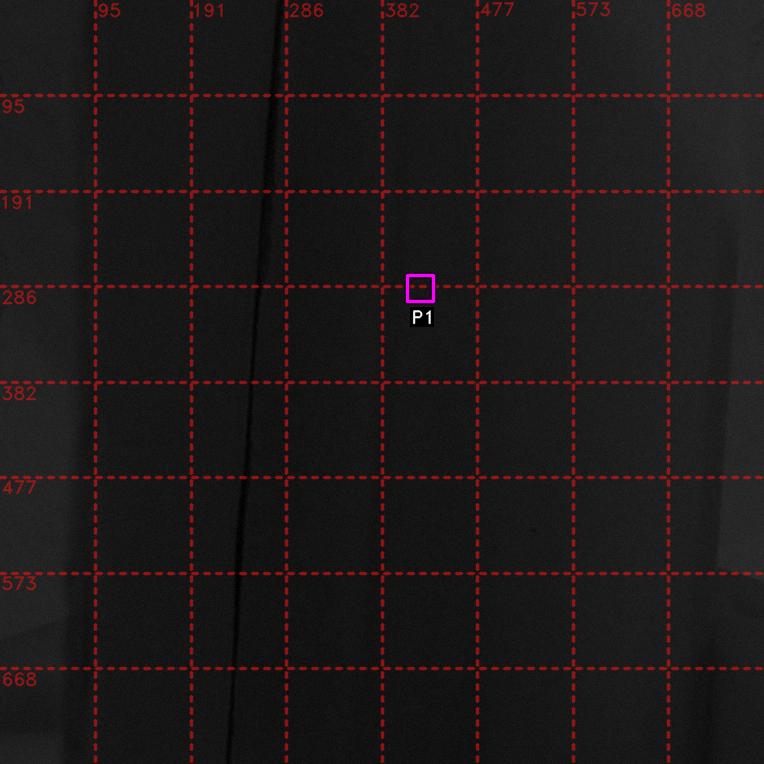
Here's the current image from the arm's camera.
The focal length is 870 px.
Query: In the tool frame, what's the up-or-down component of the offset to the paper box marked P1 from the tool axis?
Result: 4.2 centimetres up.
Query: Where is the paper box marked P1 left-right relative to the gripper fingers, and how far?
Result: 0.3 centimetres to the left.
